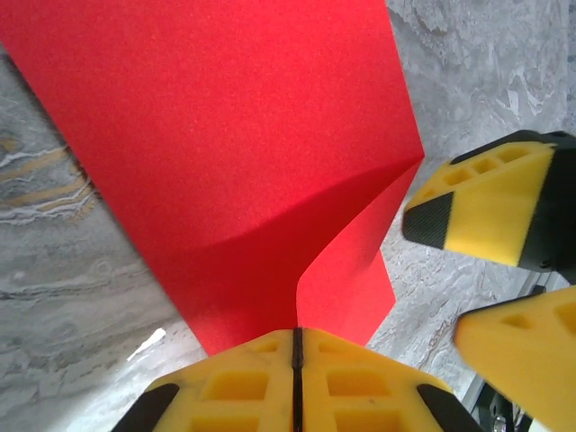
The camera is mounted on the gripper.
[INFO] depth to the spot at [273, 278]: 12.1 cm.
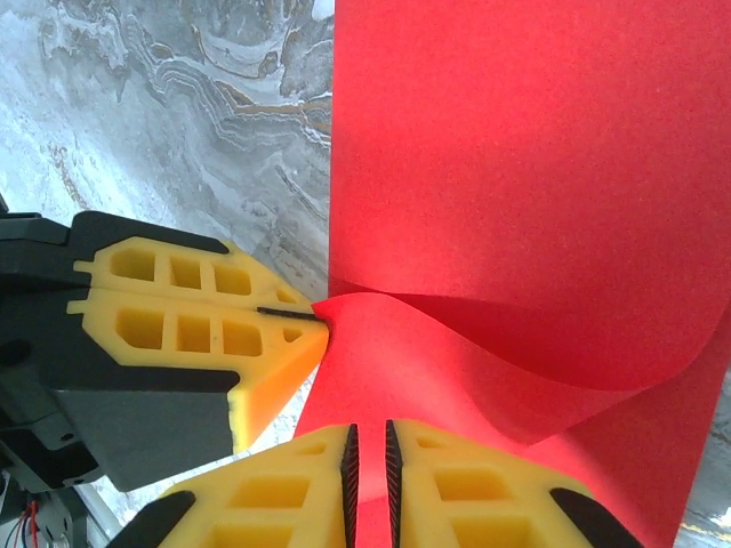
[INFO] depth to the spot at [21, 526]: 34.8 cm.
